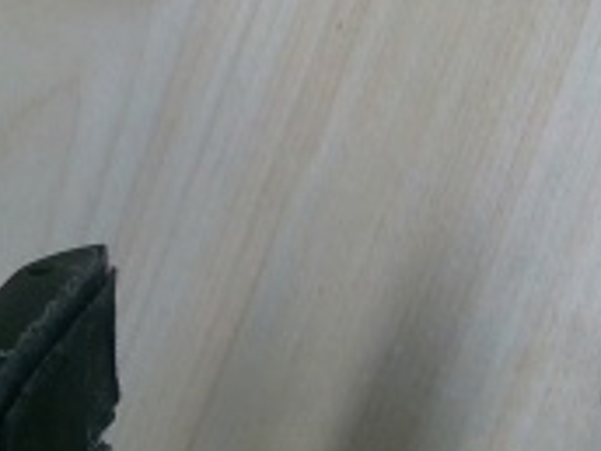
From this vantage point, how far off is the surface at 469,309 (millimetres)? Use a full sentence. The surface at 469,309 appears at a camera distance of 141 mm.
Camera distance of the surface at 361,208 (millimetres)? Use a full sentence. The surface at 361,208 sits 144 mm from the camera.
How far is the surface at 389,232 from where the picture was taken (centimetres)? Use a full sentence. The distance between the lens and the surface at 389,232 is 14.3 cm.
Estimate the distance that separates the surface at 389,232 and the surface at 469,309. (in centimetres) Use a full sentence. A string stretched from the surface at 389,232 to the surface at 469,309 would measure 2.1 cm.
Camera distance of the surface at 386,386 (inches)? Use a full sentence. The range from the camera to the surface at 386,386 is 5.4 in.
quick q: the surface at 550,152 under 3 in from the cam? no
